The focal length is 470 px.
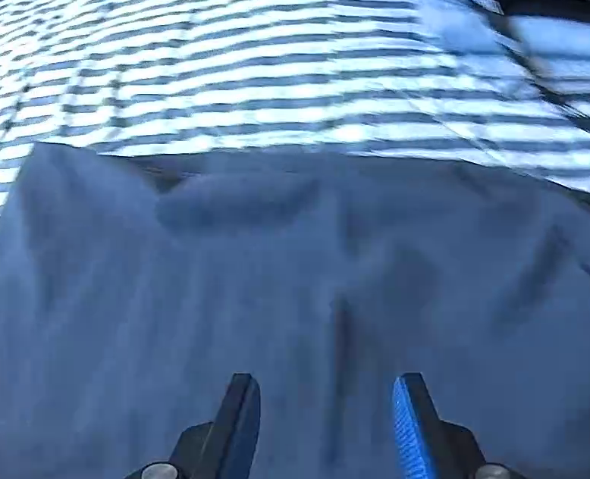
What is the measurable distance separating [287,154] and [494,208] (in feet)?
0.36

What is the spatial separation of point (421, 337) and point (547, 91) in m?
0.18

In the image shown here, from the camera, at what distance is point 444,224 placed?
8.49 inches

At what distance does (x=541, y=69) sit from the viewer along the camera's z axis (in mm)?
242

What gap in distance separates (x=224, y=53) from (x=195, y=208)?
5.00 inches

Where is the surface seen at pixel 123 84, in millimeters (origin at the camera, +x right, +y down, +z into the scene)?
(-122, -110, 301)

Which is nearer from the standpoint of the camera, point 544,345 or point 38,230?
point 544,345

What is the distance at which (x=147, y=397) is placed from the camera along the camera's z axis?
19.4 centimetres

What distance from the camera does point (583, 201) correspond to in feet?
0.69

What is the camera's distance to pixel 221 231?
0.755ft

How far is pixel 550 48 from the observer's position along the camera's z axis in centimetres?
23.2

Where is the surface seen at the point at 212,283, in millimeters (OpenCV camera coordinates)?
(-39, 20, 217)

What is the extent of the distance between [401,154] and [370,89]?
5.2 cm

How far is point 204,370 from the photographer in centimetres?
19.8

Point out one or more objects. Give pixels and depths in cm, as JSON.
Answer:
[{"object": "pants", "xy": [322, 287], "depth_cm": 20.9}]

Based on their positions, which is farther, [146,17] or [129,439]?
[146,17]

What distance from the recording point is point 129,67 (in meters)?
0.31

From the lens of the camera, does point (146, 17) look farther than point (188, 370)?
Yes
